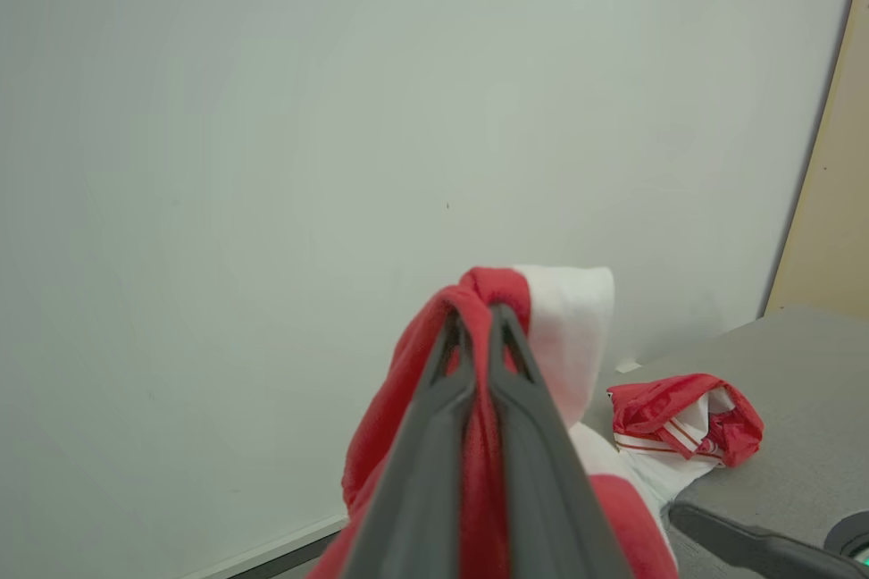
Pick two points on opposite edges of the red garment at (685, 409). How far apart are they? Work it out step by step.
True size ≈ 9.0 cm
Edges: (678, 452), (691, 374)
Apparent size = √((691 - 678)² + (452 - 374)²) = 79 px
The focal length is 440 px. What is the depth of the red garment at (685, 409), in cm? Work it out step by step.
Distance from the camera = focal length × true size / apparent size = 440 × 9.0 / 79 = 50.1 cm
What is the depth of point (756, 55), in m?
1.092
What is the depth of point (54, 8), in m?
0.376
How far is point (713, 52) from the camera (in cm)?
97.3
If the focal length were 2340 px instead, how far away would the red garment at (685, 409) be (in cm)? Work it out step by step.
Distance from the camera = focal length × true size / apparent size = 2340 × 9.0 / 79 = 266.6 cm
